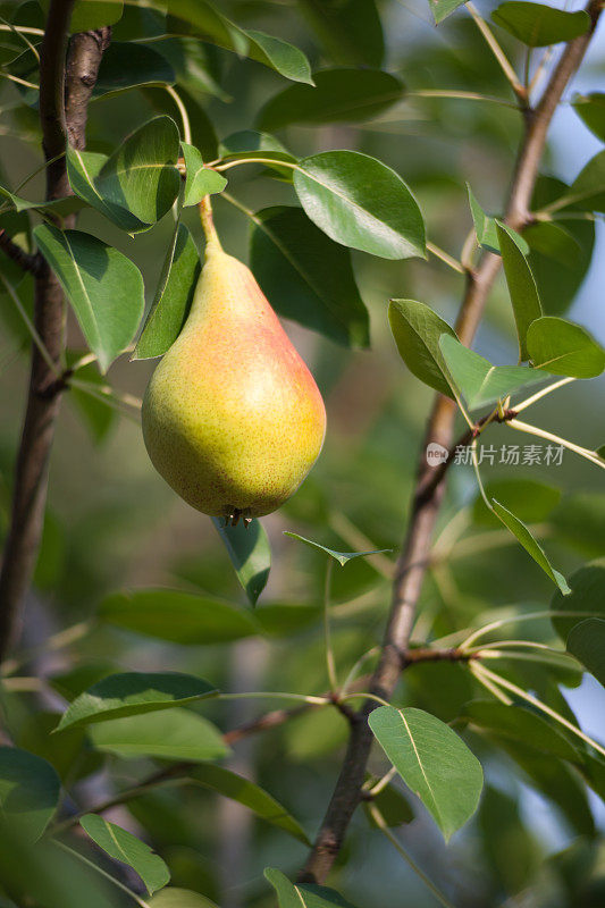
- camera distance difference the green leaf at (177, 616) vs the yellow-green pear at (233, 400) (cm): 17.1
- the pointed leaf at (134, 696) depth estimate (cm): 48.5
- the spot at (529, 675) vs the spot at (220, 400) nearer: spot at (220, 400)
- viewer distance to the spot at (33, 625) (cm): 80.4
